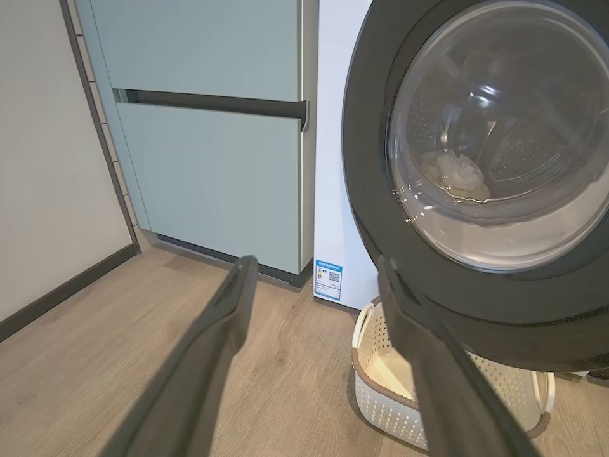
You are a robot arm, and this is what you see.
How much distance separates the camera from point x=330, y=157 in inches?
About 22.9 inches
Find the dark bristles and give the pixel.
Not in view
Does this frame include the clothes?
Yes
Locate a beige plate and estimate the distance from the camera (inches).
Not visible
how far point x=472, y=180 from the basket at x=384, y=399
(in inches)
About 14.6 inches
depth from camera for point x=365, y=144
(in inches)
About 19.7 inches
